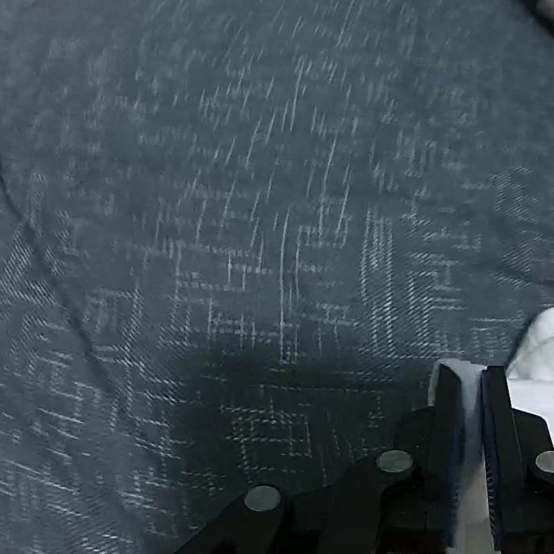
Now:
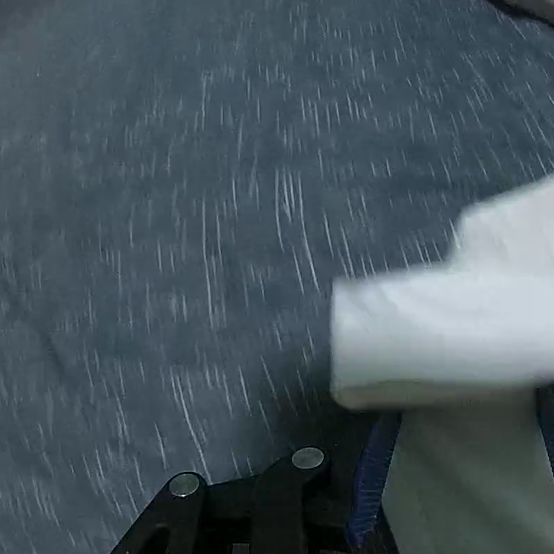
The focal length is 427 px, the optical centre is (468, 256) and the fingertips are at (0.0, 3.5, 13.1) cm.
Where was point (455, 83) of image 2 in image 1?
[542, 158]
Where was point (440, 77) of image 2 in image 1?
[531, 147]
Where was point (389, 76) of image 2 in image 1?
[486, 132]
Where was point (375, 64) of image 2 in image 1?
[475, 113]
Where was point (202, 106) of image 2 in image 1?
[294, 100]
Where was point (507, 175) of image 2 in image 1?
out of view
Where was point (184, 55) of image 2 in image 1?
[280, 27]
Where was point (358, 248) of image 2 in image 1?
[437, 320]
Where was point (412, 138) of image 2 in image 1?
[497, 207]
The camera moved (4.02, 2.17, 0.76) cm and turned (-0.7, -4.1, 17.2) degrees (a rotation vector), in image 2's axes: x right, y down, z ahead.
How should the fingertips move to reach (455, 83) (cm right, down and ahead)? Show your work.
Match in image 1: (542, 158)
Lens distortion: small
Without the rotation = (542, 158) rotated by (0.7, 4.1, -17.2) degrees = (540, 129)
Parallax in x = 540 - 455 = 85 px
Pixels from centre = 540 - 468 = 72 px
Depth = (focal length × move right - pixels from centre × move ahead) / parallax = (427 × 4.02 - 72 × 0.76) / 85 = (1716.54 - 54.72) / 85 = 1661.82 / 85 = 19.6 cm
Right of the camera ≈ -0.7 cm
Down from the camera ≈ -8.4 cm
From the fingertips = (right, down, depth) - fingertips = (-0.7, -8.4, 19.6) - (0.0, 3.5, 13.1) = (-0.7, -11.9, 6.5) cm
Between the fingers? no
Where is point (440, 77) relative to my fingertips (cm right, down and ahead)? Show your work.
Match in image 1: (531, 147)
Lens distortion: noticeable, but triangulation still works here
Without the rotation = (531, 147) rotated by (0.7, 4.1, -17.2) degrees = (526, 122)
Parallax in x = 526 - 440 = 86 px
Pixels from centre = 526 - 468 = 58 px
Depth = (focal length × move right - pixels from centre × move ahead) / parallax = (427 × 4.02 - 58 × 0.76) / 86 = (1716.54 - 44.08) / 86 = 1672.46 / 86 = 19.4 cm
Right of the camera ≈ -1.4 cm
Down from the camera ≈ -8.7 cm
From the fingertips = (right, down, depth) - fingertips = (-1.4, -8.7, 19.4) - (0.0, 3.5, 13.1) = (-1.4, -12.2, 6.3) cm
Between the fingers? no
